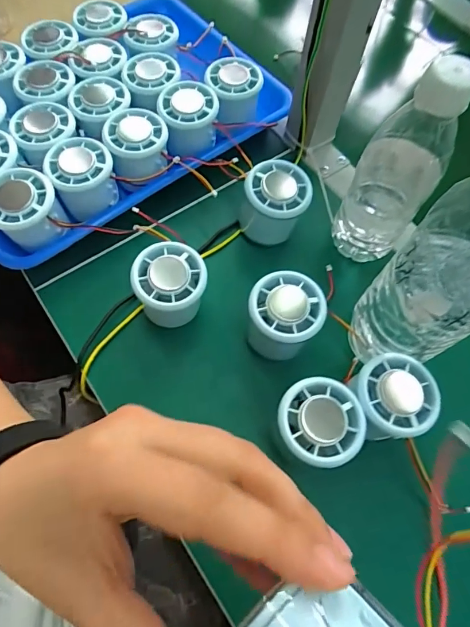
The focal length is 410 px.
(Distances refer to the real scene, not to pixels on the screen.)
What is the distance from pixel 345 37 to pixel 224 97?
0.116m

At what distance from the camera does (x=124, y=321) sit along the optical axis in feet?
1.160

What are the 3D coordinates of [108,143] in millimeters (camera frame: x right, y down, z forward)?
(-110, -148, 354)

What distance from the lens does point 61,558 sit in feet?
0.465

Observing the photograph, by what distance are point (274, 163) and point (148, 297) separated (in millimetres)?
157

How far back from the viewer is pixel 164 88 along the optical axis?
37.5 centimetres

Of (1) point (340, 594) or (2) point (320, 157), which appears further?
(2) point (320, 157)

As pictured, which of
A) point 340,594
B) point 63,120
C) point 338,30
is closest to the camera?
point 340,594

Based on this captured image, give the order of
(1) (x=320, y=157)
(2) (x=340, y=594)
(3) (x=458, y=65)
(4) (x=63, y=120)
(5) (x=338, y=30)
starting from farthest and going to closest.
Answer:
(1) (x=320, y=157)
(4) (x=63, y=120)
(5) (x=338, y=30)
(3) (x=458, y=65)
(2) (x=340, y=594)

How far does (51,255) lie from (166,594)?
0.359 metres

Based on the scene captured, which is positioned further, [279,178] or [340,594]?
[279,178]

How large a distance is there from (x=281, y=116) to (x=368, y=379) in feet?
0.919

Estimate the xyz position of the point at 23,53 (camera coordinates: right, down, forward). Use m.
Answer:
(-0.206, -0.254, 0.392)

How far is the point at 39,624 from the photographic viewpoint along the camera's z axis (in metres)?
0.338

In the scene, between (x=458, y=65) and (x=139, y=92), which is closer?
(x=458, y=65)

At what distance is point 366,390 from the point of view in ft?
0.927

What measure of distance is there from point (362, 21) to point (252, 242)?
0.194m

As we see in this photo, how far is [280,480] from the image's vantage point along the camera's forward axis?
0.502 feet

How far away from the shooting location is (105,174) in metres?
0.346

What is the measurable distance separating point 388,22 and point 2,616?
1129mm

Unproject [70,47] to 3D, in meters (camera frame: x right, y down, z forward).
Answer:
(-0.163, -0.264, 0.400)

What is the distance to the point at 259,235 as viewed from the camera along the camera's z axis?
15.28 inches

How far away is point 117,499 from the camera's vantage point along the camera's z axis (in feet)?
0.441
